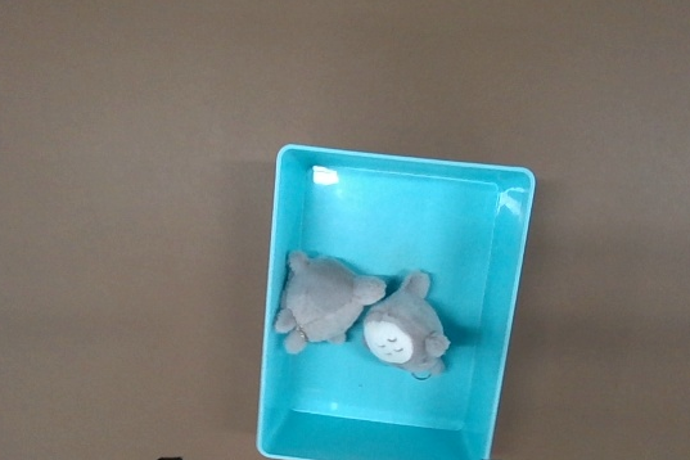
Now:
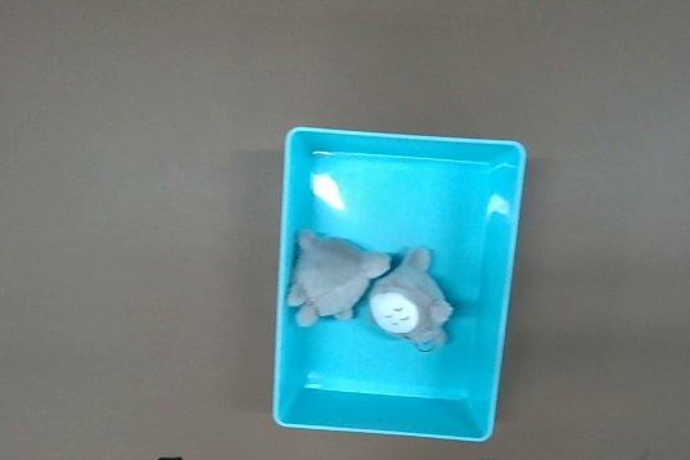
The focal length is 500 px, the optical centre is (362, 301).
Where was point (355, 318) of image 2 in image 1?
[348, 341]
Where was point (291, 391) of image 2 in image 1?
[278, 415]
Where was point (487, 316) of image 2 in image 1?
[487, 349]
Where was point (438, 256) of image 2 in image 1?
[439, 280]
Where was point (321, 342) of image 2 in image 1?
[312, 365]
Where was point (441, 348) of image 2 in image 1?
[438, 377]
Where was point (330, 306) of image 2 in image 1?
[321, 333]
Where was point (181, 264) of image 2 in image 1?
[169, 277]
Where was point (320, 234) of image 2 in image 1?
[313, 254]
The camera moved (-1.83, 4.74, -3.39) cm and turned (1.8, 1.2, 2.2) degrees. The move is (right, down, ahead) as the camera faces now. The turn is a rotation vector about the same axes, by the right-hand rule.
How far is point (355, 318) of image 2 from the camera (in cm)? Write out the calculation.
Same point in image 1: (348, 341)
Lens distortion: small
Without the rotation = (348, 341) rotated by (-1.8, -1.2, -2.2) degrees = (339, 358)
Parallax in y = 358 - 318 = 40 px
Pixels from centre = 358 - 301 = 57 px
Depth = (focal length · move down - pixels from centre · move ahead) / parallax = (500 · 4.74 - 57 · (-3.39)) / 40 = (2370 - (-193.23)) / 40 = 2563.23 / 40 = 64.1 cm
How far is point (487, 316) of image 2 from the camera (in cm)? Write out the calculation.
Same point in image 1: (487, 349)
Lens distortion: small
Without the rotation = (487, 349) rotated by (-1.8, -1.2, -2.2) degrees = (478, 360)
Parallax in y = 360 - 316 = 44 px
Pixels from centre = 360 - 301 = 59 px
Depth = (focal length · move down - pixels from centre · move ahead) / parallax = (500 · 4.74 - 59 · (-3.39)) / 44 = (2370 - (-200.01)) / 44 = 2570.01 / 44 = 58.4 cm
